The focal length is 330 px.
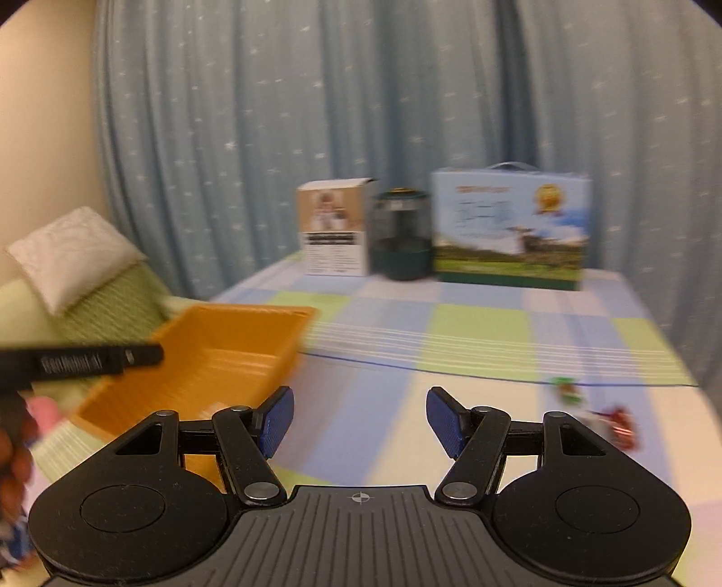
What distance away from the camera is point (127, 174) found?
105.3cm

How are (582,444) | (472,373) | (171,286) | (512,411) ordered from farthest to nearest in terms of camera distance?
(171,286) → (472,373) → (512,411) → (582,444)

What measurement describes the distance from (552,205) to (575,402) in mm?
337

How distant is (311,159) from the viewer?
2.664 ft

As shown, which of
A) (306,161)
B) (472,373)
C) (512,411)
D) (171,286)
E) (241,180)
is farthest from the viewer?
(171,286)

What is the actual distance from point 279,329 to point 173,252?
105.6cm

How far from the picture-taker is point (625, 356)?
342mm

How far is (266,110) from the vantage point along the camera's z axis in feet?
2.591

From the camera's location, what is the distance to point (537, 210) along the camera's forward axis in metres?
0.488

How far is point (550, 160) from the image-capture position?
57.1 centimetres

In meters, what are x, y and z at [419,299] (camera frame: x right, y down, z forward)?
(0.098, -0.022, 0.552)

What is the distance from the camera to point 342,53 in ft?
2.107

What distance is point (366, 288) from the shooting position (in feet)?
1.996

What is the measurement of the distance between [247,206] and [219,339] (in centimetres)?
62.2

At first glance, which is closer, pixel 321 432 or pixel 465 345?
pixel 321 432

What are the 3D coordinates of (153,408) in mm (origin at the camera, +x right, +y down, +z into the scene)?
(-259, 120, 354)

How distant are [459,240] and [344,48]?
1.810 feet

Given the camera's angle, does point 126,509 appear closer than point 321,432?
Yes

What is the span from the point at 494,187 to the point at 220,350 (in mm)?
501

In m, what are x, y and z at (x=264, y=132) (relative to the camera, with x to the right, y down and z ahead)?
(-0.268, -0.505, 0.823)

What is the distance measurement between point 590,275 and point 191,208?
1.218 metres

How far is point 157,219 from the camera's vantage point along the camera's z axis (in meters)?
1.136

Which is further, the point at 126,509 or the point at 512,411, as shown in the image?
the point at 512,411
